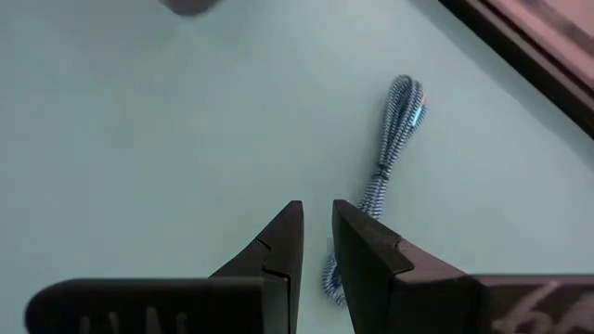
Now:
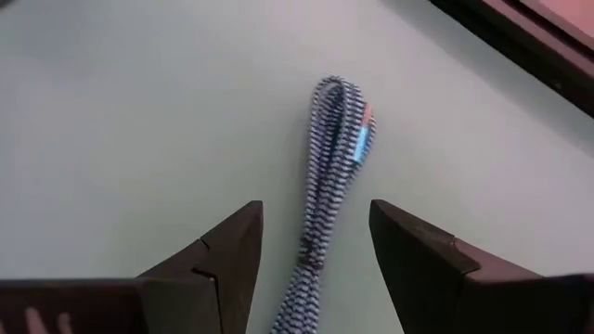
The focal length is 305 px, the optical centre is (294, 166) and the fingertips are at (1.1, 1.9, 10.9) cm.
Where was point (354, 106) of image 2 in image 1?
[417, 93]
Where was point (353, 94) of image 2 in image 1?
[417, 86]
